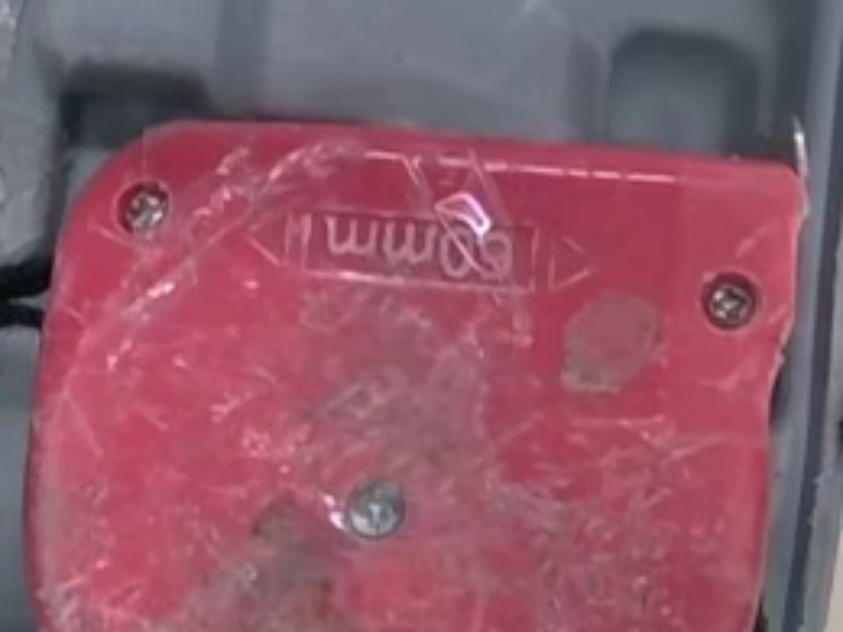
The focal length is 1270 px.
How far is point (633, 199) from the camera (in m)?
0.104
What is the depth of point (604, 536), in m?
0.103
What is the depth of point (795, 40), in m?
0.123
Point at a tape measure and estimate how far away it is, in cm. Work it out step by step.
Position in the image: (406, 484)
Edge pixels: (26, 471), (765, 536)
Span in the image = √((765 − 26)² + (536 − 471)²) = 742 px
True span ≈ 6.1 cm
Distance from the camera = focal length × true span ÷ span in the image = 1270 × 6.1 ÷ 742 = 10.4 cm
